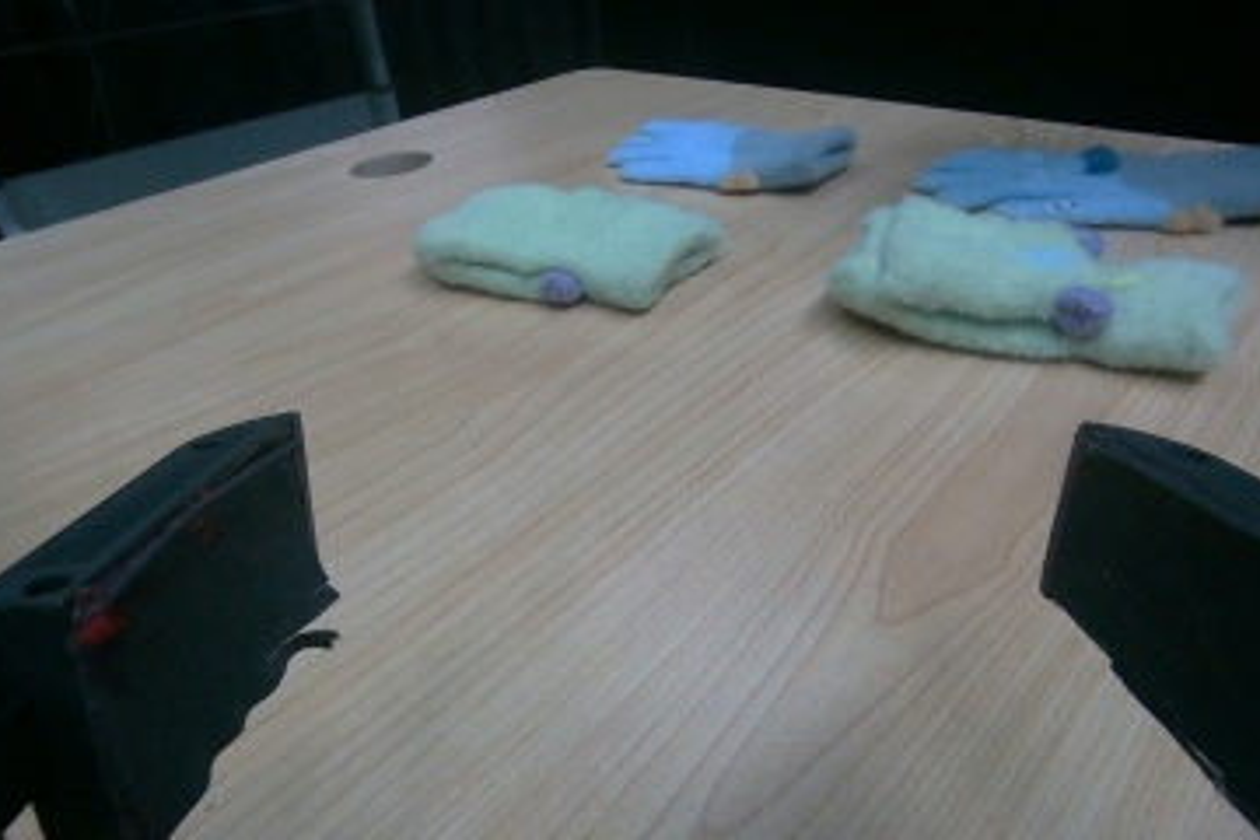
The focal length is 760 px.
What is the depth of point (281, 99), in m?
1.633
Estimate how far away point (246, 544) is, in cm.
8.1
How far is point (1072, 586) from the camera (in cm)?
8.6
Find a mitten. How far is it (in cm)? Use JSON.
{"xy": [575, 246], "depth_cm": 28.4}
